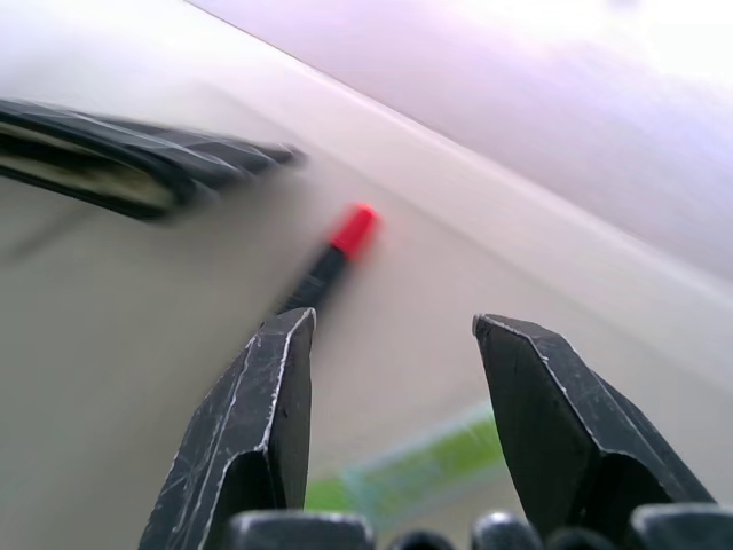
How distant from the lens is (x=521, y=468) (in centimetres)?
7.7

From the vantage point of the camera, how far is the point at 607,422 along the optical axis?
62 millimetres

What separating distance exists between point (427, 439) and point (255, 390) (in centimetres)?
12.4

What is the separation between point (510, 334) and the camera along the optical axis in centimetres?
8.3

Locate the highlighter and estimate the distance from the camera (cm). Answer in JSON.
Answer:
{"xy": [417, 472], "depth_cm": 16.9}

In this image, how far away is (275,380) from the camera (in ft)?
0.219

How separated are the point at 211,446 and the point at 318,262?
149 mm

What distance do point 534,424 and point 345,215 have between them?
0.163m

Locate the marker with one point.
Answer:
[335,253]

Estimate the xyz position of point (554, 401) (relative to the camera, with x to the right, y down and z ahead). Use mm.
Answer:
(29, 19, 66)

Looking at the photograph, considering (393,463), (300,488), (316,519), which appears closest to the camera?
(316,519)

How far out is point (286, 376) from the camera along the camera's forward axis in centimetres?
6.9

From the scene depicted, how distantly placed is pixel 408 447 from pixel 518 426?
0.335 ft

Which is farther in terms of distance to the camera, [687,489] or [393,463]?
[393,463]

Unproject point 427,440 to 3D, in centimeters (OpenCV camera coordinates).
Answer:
(2.6, 6.4, 17.2)

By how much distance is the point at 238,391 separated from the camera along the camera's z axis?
0.217ft

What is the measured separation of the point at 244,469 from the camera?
5.8cm

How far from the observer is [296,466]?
0.069 meters
